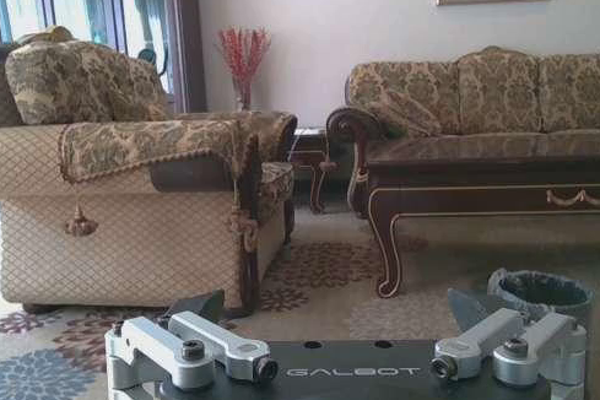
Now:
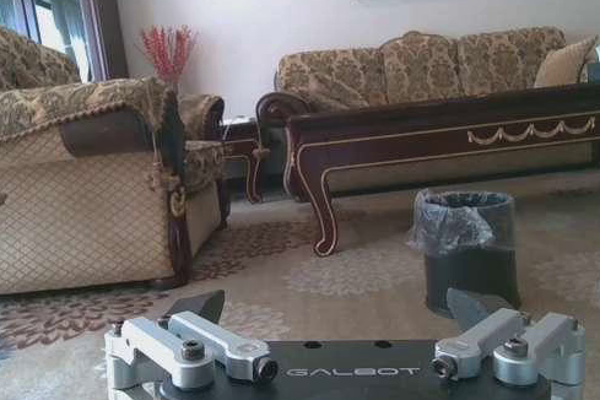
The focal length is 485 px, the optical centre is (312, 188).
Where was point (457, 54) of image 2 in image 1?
[538, 75]
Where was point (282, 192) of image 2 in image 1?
[345, 202]
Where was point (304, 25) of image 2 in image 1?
[381, 32]
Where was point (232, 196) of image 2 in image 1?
[296, 203]
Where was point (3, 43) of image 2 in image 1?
[99, 64]
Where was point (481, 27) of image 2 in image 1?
[569, 46]
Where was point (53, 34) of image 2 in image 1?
[137, 30]
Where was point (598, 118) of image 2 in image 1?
out of view
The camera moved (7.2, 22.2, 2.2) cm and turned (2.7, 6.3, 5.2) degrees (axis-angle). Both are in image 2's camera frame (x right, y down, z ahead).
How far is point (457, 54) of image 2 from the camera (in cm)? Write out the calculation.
Same point in image 1: (538, 75)
Lens distortion: small
With the camera's turn undone = (538, 75) rotated by (-2.7, -6.3, -5.2) degrees = (465, 86)
Parallax in y = 86 - 54 = 32 px
Pixels from centre = 86 - 188 = -102 px
Depth = (focal length * move down - pixels from centre * move ahead) / parallax = (485 * 22.2 - (-102) * 2.2) / 32 = (10767 - (-224.4)) / 32 = 10991.4 / 32 = 343.5 cm
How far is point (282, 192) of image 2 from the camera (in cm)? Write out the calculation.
Same point in image 1: (345, 202)
Lens distortion: small
With the camera's turn undone = (345, 202) rotated by (-2.7, -6.3, -5.2) degrees = (294, 224)
Parallax in y = 224 - 192 = 32 px
Pixels from centre = 224 - 188 = 36 px
Depth = (focal length * move down - pixels from centre * move ahead) / parallax = (485 * 22.2 - 36 * 2.2) / 32 = (10767 - 79.2) / 32 = 10687.8 / 32 = 334.0 cm
